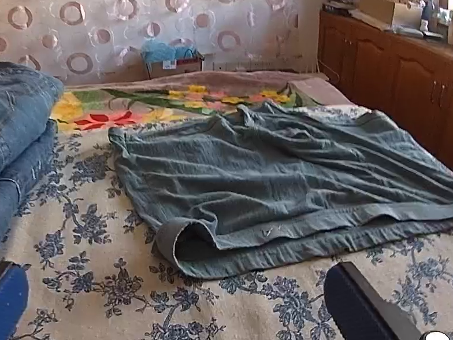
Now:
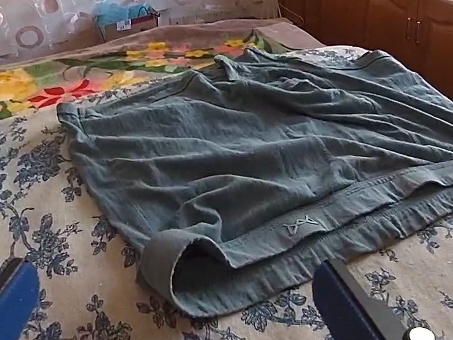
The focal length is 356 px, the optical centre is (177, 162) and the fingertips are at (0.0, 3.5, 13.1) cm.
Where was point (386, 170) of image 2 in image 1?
[352, 203]
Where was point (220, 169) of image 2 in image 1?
[223, 188]
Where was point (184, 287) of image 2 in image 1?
[183, 257]
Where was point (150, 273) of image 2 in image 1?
[161, 245]
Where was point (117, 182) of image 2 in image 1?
[148, 188]
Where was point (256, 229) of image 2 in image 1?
[241, 230]
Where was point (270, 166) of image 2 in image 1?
[260, 190]
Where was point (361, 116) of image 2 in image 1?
[344, 162]
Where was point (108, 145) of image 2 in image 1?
[144, 162]
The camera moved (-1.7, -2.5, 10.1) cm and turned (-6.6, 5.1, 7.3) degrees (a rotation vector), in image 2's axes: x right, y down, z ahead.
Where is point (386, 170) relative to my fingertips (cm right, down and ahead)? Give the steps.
Match in image 1: (352, 203)
Lens distortion: too large to triangulate
Depth ≈ 24.1 cm
Right of the camera ≈ 16.2 cm
Down from the camera ≈ 0.7 cm
Offset = (right, down, depth) - fingertips = (16.2, 0.7, 24.1) - (0.0, 3.5, 13.1) = (16.2, -2.8, 11.0) cm
Would the fingertips close on that exact spot? no
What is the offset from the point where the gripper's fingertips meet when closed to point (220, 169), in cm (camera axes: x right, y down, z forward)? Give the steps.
Match in image 1: (223, 188)
Lens distortion: small
With the camera's turn undone = (223, 188) rotated by (6.6, -5.1, -7.3) degrees = (191, 143)
Parallax in x = 191 - 220 = -29 px
Pixels from centre = 191 - 177 = 14 px
Depth = (focal length · move right - pixels from centre · move ahead) / parallax = (356 · (-1.7) - 14 · 10.1) / (-29) = (-605.2 - 141.4) / (-29) = -746.6 / (-29) = 25.7 cm
Right of the camera = (x - centre x) · depth / focal length = (220 - 177) · 25.7 / 356 = 3.1 cm
Down from the camera = (y - centre y) · depth / focal length = (169 - 162) · 25.7 / 356 = 0.5 cm
Offset = (right, down, depth) - fingertips = (3.1, 0.5, 25.7) - (0.0, 3.5, 13.1) = (3.1, -3.0, 12.6) cm
Would the fingertips close on that exact spot? no
